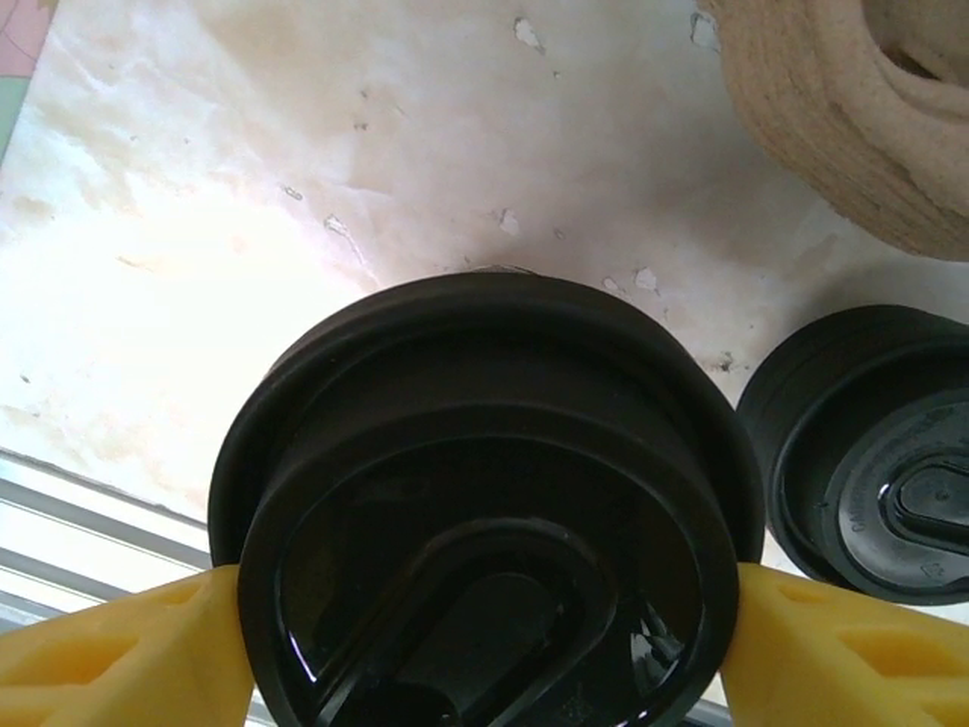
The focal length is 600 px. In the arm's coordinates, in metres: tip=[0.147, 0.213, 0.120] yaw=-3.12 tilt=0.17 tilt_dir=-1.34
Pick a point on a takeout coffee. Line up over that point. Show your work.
Takeout coffee: pixel (485, 515)
Spot straight below the gripper: (488, 594)
Error right in the picture ≈ -0.001 m
Error up in the picture ≈ 0.018 m
Picture right, in the arm's axes = (cos(yaw), sin(yaw)) = (cos(-3.12), sin(-3.12)) = (-1.000, -0.022)
Picture up, in the arm's axes = (-sin(yaw), cos(yaw)) = (0.022, -1.000)
Move = error right × picture right + error up × picture up = -0.001 × (-1.000, -0.022) + 0.018 × (0.022, -1.000) = (0.001, -0.018) m
Goal = tip + move = (0.147, 0.213) + (0.001, -0.018) = (0.148, 0.195) m
Distance to move = √(0.001² + (-0.018)²) = 0.018 m
Lined up already (within 0.02 m)? 0.018 < 0.02, so yes
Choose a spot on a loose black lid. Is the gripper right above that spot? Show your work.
Loose black lid: pixel (886, 462)
Spot straight below the gripper: (488, 594)
Error right in the picture ≈ 0.107 m
Error up in the picture ≈ -0.010 m, after correcting for the viewing angle (in raw pixels, the point is above the landing spot)
Picture right, in the arm's axes = (cos(yaw), sin(yaw)) = (cos(-3.12), sin(-3.12)) = (-1.000, -0.022)
Picture up, in the arm's axes = (-sin(yaw), cos(yaw)) = (0.022, -1.000)
Move = error right × picture right + error up × picture up = 0.107 × (-1.000, -0.022) + (-0.010) × (0.022, -1.000) = (-0.107, 0.008) m
Goal = tip + move = (0.147, 0.213) + (-0.107, 0.008) = (0.040, 0.221) m
Distance to move = √((-0.107)² + 0.008²) = 0.107 m
Lined up (within 0.02 m)? 0.107 ≥ 0.02, so no
